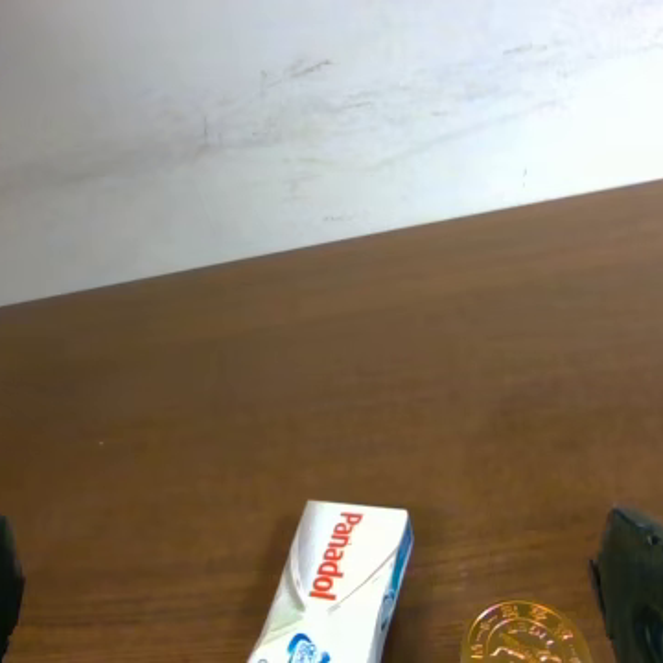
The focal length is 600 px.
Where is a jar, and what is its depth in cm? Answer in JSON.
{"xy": [525, 634], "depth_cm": 19.0}
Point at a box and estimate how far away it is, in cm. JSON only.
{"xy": [336, 588], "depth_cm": 24.2}
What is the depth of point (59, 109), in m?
0.572
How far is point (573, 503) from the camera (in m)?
0.288
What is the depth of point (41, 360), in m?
0.547
